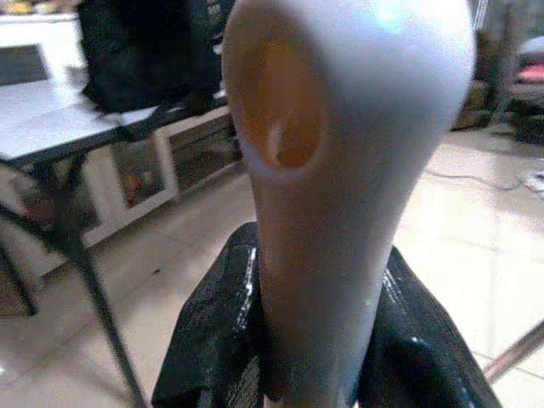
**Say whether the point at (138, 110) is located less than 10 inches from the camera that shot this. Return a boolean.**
false

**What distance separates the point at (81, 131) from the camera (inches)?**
approximately 21.1 inches

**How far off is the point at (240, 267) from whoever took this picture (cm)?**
approximately 6.7 centimeters

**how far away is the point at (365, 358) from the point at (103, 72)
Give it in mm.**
approximately 643 millimeters

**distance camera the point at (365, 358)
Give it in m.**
approximately 0.062 meters

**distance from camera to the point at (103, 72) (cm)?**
approximately 57.4 centimeters

